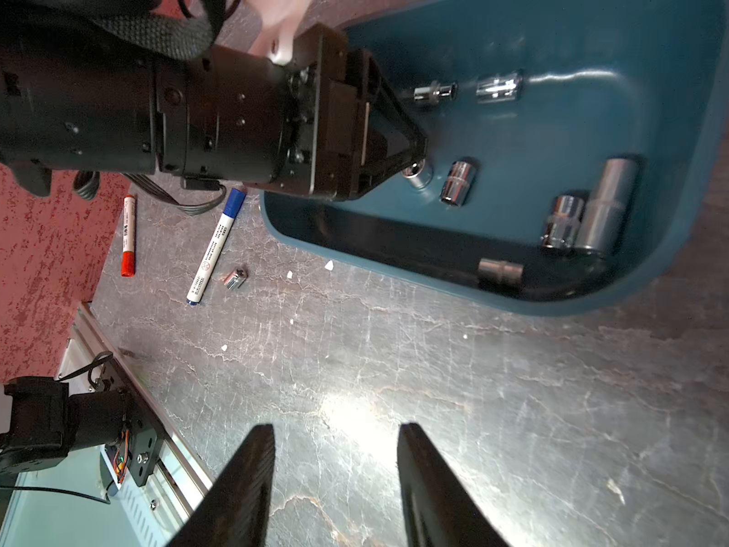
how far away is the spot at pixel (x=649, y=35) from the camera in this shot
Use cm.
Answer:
About 17.1 cm
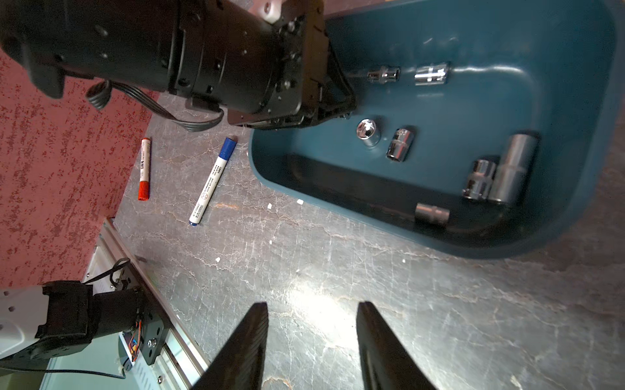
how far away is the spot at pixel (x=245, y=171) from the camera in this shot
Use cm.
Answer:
About 33.1 cm
